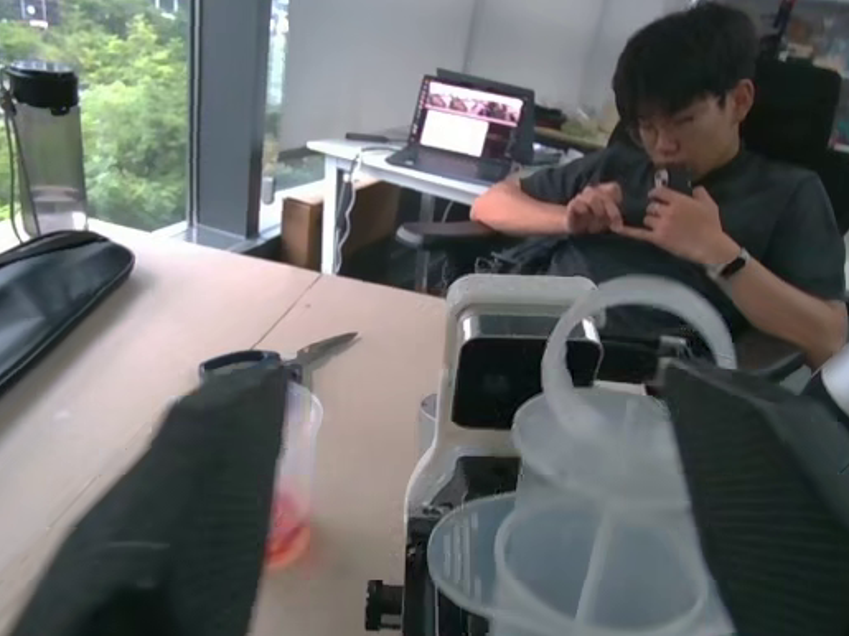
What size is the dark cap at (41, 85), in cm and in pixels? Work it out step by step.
Real size ≈ 6.4 cm
Edges: (10, 85), (76, 85)
Size in pixels = 76 − 10 = 66 px
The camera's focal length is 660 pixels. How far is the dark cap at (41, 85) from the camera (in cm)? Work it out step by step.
Depth = focal length × real size ÷ size in pixels = 660 × 6.4 ÷ 66 = 64.0 cm
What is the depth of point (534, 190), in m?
1.215
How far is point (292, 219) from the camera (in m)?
1.582
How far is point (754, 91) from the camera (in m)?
0.987
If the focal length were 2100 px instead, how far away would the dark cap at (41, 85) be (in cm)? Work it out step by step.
Depth = focal length × real size ÷ size in pixels = 2100 × 6.4 ÷ 66 = 203.6 cm
